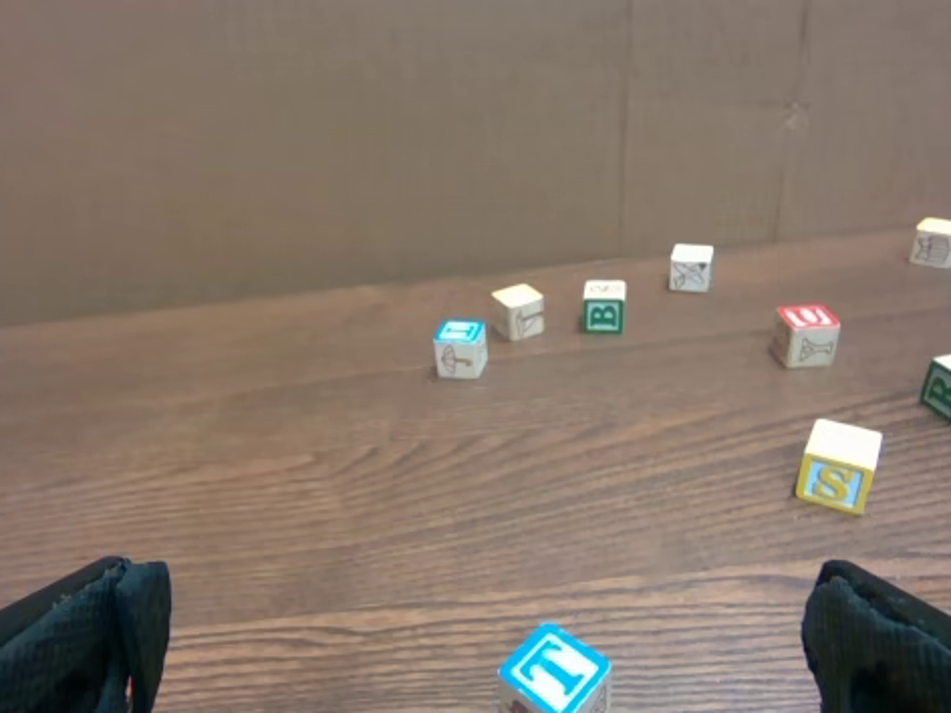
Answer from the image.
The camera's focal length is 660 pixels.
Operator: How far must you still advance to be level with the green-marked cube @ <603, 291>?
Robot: 39.7 cm
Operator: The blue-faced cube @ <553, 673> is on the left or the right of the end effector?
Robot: Right
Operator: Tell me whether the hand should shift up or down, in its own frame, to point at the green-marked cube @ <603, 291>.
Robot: Down
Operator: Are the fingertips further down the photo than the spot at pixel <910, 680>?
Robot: No
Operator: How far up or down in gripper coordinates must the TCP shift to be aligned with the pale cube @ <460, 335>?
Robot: Down: 11.0 cm
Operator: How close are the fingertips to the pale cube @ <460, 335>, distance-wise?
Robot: 36.2 cm
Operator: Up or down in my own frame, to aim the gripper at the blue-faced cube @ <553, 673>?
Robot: Down
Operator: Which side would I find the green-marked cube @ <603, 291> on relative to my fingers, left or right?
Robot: Right
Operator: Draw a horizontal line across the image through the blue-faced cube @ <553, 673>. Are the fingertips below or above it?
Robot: Above
